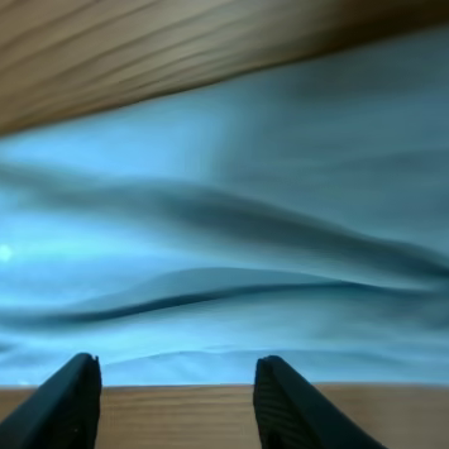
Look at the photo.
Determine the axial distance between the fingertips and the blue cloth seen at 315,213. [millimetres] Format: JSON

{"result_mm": 78}

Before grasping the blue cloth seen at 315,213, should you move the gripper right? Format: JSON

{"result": true}

